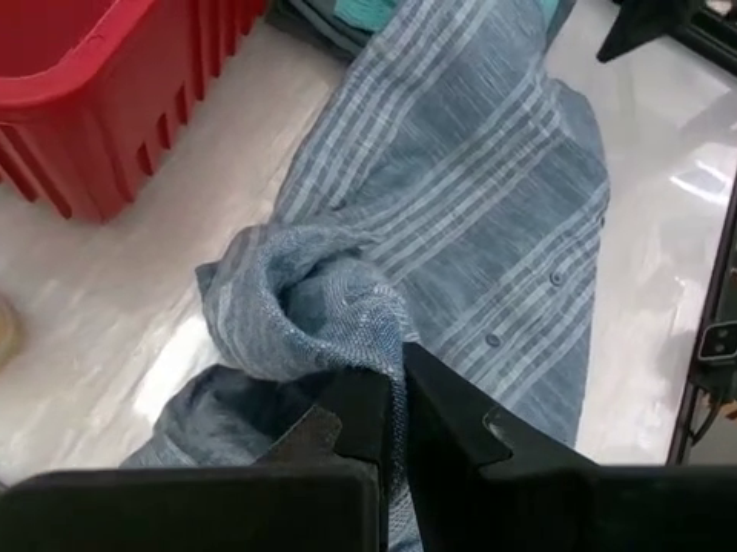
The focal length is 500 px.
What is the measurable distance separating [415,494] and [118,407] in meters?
0.37

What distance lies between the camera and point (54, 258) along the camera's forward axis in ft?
1.35

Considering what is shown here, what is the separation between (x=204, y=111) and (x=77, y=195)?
0.556 ft

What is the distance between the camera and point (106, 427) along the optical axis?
0.38m

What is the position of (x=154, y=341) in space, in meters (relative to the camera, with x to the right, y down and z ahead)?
(-0.181, 0.055, 0.410)

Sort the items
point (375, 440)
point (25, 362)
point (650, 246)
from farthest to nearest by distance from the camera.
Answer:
point (650, 246), point (25, 362), point (375, 440)

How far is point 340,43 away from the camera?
21.19 inches

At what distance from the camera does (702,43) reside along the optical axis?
692 mm

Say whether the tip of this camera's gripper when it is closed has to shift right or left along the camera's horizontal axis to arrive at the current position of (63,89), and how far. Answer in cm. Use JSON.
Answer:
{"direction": "left", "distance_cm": 15.6}

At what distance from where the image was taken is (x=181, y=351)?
0.41 m

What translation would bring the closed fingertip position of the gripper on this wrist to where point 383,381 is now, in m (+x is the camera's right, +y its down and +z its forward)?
(-0.003, -0.002, -0.025)

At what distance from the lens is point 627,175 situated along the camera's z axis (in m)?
0.60

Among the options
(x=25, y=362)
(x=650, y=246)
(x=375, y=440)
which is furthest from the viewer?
(x=650, y=246)

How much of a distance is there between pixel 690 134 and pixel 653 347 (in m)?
0.30

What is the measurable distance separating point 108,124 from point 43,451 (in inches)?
9.91

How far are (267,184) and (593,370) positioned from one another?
37.2 cm

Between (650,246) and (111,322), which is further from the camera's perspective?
(650,246)

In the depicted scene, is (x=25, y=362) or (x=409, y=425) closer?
(x=409, y=425)

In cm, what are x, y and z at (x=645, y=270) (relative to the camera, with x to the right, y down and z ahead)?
(30.6, -0.6, 56.1)

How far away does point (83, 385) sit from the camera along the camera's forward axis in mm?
386

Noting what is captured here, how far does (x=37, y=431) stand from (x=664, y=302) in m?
0.61

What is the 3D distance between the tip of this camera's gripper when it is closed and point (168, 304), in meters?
0.36

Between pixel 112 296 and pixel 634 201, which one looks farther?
pixel 634 201

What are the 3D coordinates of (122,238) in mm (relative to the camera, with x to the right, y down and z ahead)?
(-218, -33, 430)

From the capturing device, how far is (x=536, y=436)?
6.6 centimetres

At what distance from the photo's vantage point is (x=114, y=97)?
0.999 ft

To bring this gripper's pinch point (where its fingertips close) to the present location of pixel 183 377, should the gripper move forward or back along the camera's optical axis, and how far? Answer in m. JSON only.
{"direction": "forward", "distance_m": 0.297}
